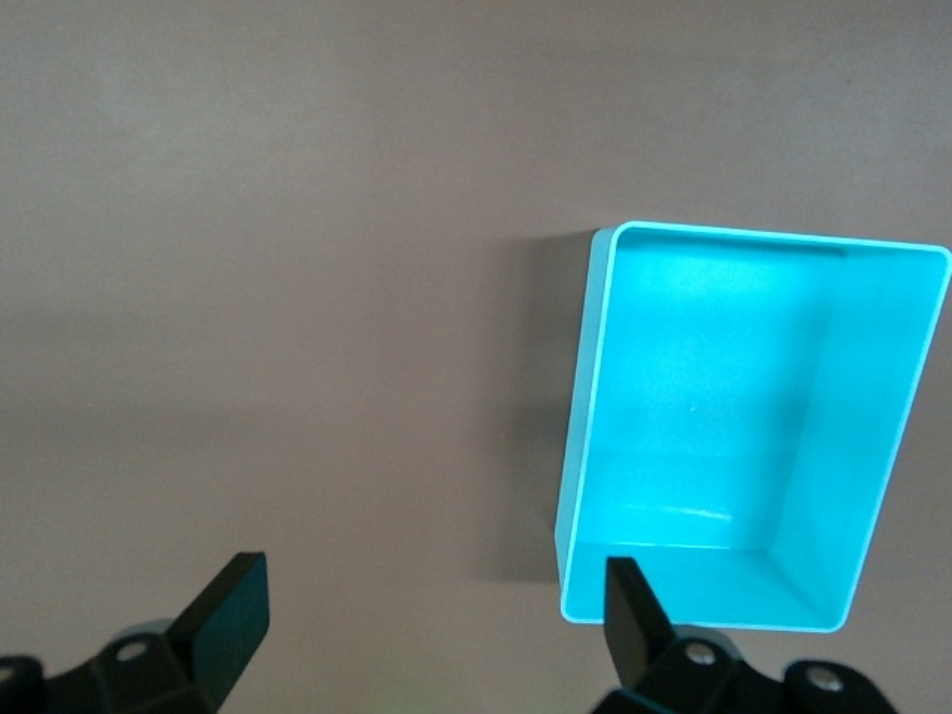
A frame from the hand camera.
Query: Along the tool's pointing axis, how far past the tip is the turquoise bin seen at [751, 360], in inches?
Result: 14.0
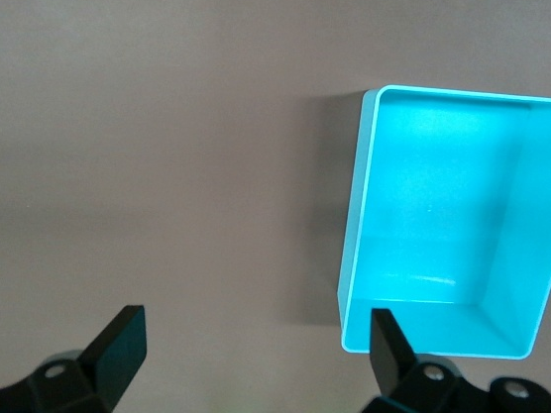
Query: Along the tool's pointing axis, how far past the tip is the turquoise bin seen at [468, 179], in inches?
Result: 14.0
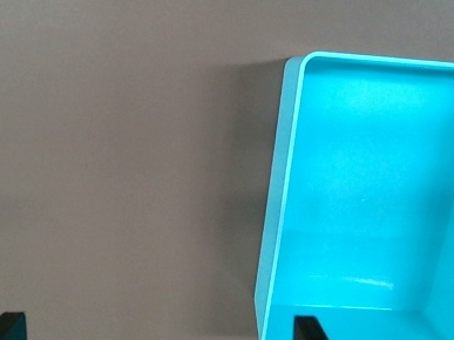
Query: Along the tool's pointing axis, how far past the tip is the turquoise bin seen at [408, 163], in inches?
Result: 14.0
